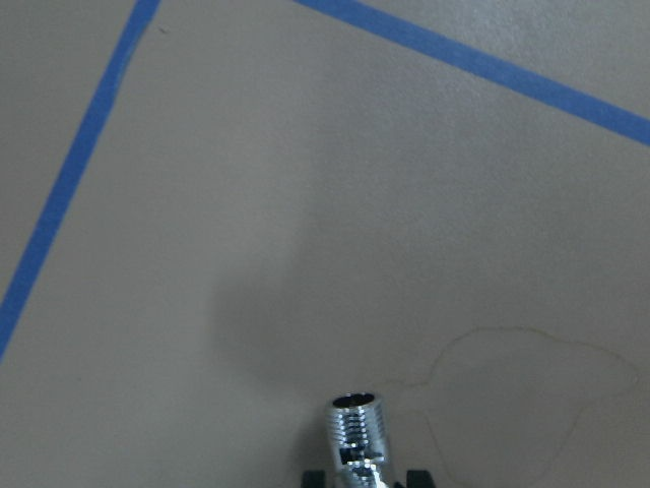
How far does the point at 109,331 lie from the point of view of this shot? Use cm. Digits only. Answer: 20.0
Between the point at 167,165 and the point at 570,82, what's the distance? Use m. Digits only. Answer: 0.173
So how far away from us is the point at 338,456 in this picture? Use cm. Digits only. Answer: 16.8
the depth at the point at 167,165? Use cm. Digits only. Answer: 20.1
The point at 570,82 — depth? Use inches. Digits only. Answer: 7.6
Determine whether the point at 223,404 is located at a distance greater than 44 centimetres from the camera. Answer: no
